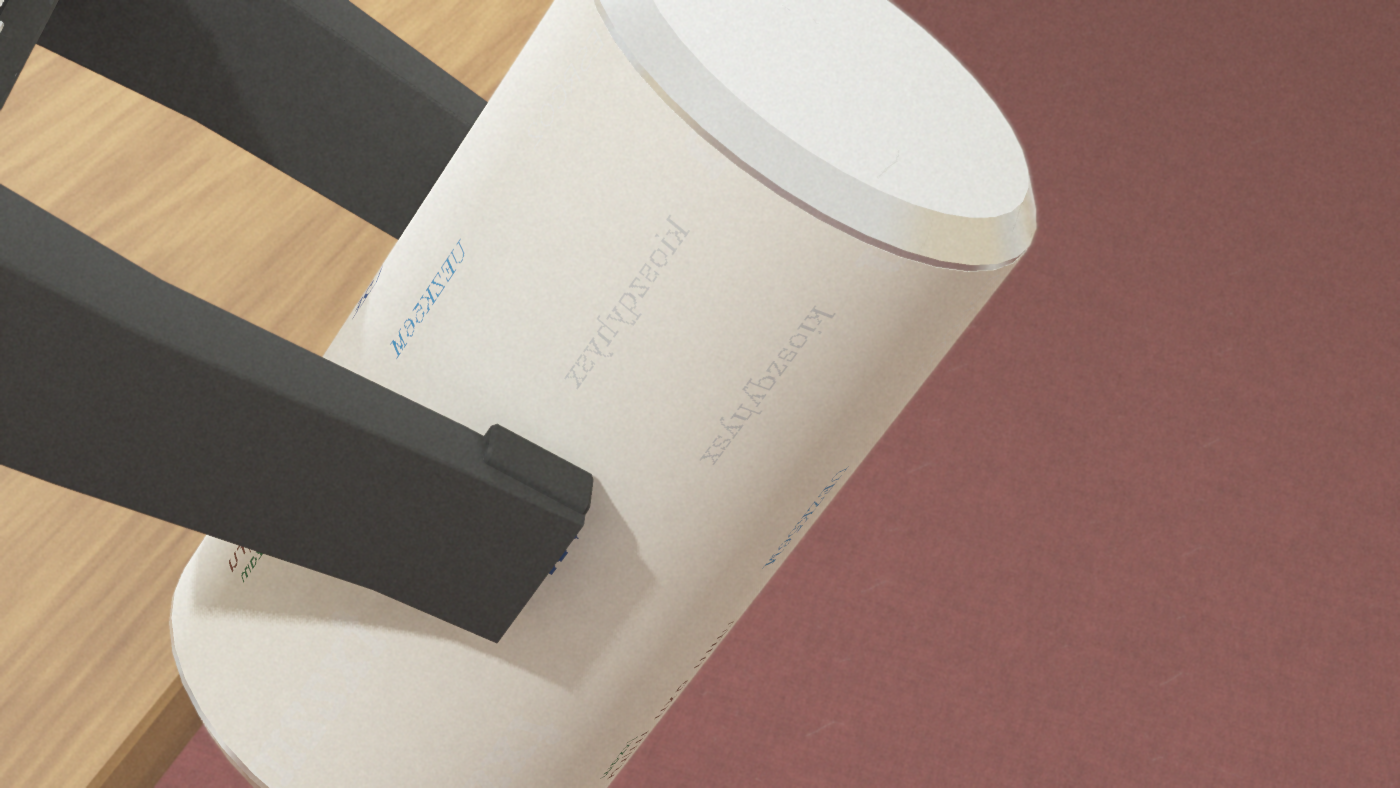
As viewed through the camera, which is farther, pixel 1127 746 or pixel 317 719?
pixel 1127 746

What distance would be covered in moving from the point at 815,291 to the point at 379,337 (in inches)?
2.43

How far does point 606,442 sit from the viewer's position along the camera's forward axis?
0.370 metres

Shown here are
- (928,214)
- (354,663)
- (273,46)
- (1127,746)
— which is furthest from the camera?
(1127,746)

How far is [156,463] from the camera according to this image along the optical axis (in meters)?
0.352

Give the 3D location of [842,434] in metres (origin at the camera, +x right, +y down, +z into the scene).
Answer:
(0.018, 0.005, 0.378)

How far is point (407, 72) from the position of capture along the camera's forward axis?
0.426 metres

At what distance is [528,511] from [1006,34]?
347.0cm

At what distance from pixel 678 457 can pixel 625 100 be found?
4.5 centimetres

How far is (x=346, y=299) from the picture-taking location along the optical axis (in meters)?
1.013

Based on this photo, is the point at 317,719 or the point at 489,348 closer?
the point at 489,348

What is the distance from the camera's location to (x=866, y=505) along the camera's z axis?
248.0 cm

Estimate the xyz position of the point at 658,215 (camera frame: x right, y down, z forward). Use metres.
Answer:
(-0.005, -0.021, 0.357)

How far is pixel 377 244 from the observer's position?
106.1 cm

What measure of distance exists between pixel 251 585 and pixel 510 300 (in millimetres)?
60

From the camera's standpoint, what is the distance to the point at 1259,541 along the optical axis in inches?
102.09

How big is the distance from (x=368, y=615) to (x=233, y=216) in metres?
0.681

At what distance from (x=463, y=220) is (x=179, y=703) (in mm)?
430

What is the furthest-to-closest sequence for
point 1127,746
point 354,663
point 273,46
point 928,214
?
point 1127,746
point 273,46
point 354,663
point 928,214

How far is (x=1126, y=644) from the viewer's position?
93.06 inches

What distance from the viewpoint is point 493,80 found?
4.068ft

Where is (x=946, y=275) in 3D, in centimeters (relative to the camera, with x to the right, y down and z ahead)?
(2.9, -1.4, 36.4)

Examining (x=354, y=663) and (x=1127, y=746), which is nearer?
(x=354, y=663)
